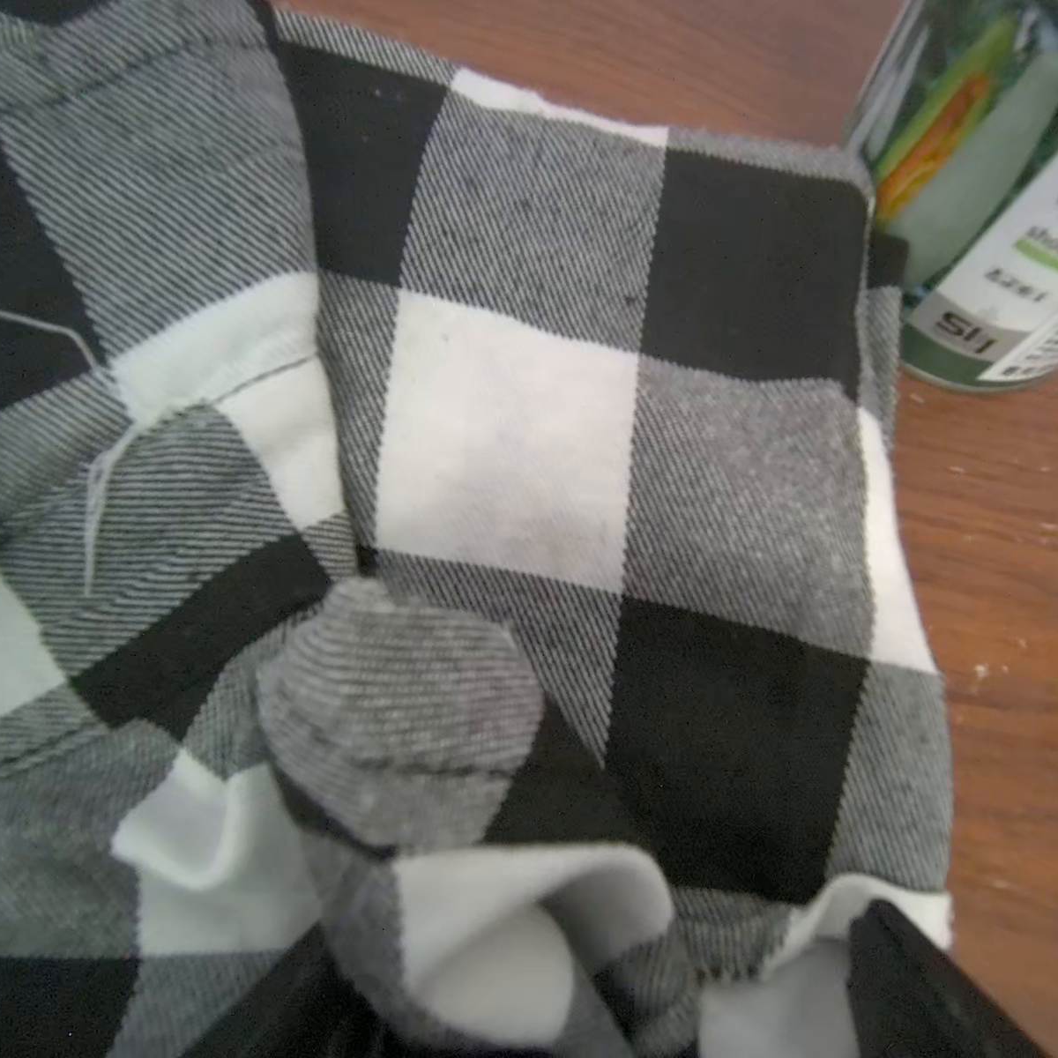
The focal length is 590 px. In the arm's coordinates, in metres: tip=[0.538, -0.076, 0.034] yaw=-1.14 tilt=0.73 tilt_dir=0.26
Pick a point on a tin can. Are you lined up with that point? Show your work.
Tin can: pixel (1044, 227)
Where the gripper would land if it went straight down: (608, 879)
Gap right in the image ≈ 0.073 m
Gap up in the image ≈ 0.102 m
Image right, in the arm's axes = (cos(yaw), sin(yaw)) = (cos(-1.14), sin(-1.14)) = (0.418, -0.909)
Image up, in the arm's axes = (-sin(yaw), cos(yaw)) = (0.909, 0.418)
Move = gap right × image right + gap up × image up = 0.073 × (0.418, -0.909) + 0.102 × (0.909, 0.418) = (0.123, -0.024) m
Target = tip + move = (0.538, -0.076) + (0.123, -0.024) = (0.661, -0.100) m
Distance to move = √(0.123² + (-0.024)²) = 0.125 m
Lined up (within 0.02 m)? 0.125 ≥ 0.02, so no
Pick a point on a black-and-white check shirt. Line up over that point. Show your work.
Black-and-white check shirt: pixel (495, 413)
Where the gripper would land if it went straight down: (608, 879)
Gap right in the image ≈ -0.021 m
Gap up in the image ≈ 0.070 m
Image right, in the arm's axes = (cos(yaw), sin(yaw)) = (cos(-1.14), sin(-1.14)) = (0.418, -0.909)
Image up, in the arm's axes = (-sin(yaw), cos(yaw)) = (0.909, 0.418)
Move = gap right × image right + gap up × image up = -0.021 × (0.418, -0.909) + 0.070 × (0.909, 0.418) = (0.055, 0.048) m
Target = tip + move = (0.538, -0.076) + (0.055, 0.048) = (0.593, -0.028) m
Distance to move = √(0.055² + 0.048²) = 0.073 m
Lined up already (within 0.02 m)? 0.073 ≥ 0.02, so no
